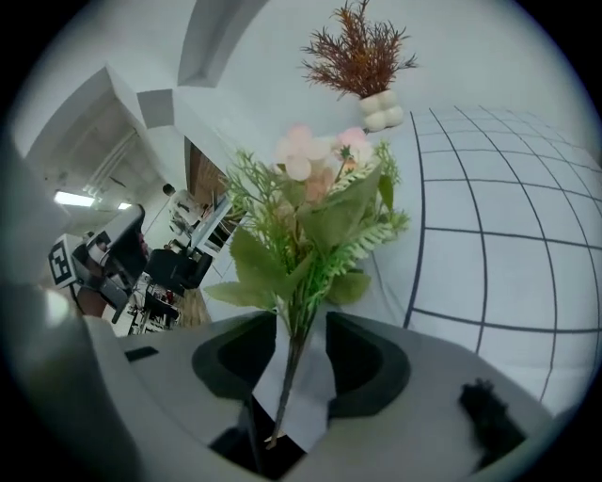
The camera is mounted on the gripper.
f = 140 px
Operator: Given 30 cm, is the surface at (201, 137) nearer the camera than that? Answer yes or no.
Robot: No.
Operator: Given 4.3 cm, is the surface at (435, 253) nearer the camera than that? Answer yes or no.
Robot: No.
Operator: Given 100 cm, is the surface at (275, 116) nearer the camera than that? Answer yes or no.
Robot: Yes.
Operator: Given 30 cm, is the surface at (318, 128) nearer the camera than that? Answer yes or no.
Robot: No.
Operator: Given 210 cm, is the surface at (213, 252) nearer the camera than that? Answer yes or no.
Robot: Yes.
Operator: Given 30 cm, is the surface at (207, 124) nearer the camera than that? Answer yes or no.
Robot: No.
